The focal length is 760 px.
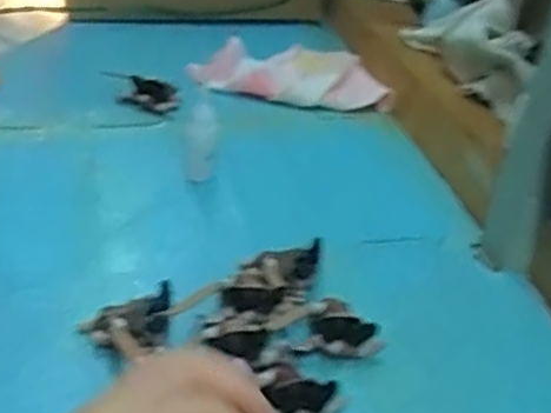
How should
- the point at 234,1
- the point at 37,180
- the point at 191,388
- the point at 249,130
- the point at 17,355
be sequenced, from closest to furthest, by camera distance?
the point at 191,388, the point at 17,355, the point at 37,180, the point at 249,130, the point at 234,1

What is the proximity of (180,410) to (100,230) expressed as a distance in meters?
0.296

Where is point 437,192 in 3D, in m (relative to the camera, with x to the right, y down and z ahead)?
(0.146, -0.013, 0.680)

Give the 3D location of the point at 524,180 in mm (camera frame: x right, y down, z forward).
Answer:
(186, -19, 559)

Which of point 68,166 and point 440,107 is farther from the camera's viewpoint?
point 440,107

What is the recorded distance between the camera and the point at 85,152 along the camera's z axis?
0.673 metres

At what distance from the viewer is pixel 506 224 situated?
58.6cm

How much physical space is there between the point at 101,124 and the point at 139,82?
0.063 m

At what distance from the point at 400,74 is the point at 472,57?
101mm

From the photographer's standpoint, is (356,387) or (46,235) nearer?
(356,387)

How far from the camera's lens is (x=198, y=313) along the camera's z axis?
49.9 centimetres

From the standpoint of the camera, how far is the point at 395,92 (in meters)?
0.796

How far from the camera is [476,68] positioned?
0.719 metres

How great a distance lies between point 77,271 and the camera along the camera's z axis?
1.785ft

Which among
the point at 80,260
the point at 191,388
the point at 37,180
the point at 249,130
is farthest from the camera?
the point at 249,130

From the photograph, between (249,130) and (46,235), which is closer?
(46,235)

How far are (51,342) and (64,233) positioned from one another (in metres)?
0.114

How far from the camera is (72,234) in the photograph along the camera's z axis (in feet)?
1.890

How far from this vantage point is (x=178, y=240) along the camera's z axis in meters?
0.588

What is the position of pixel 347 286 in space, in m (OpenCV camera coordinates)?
(0.053, 0.058, 0.550)

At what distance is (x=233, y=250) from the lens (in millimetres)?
576

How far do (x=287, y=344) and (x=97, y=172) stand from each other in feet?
0.854

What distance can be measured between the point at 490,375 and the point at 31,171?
39.7 centimetres
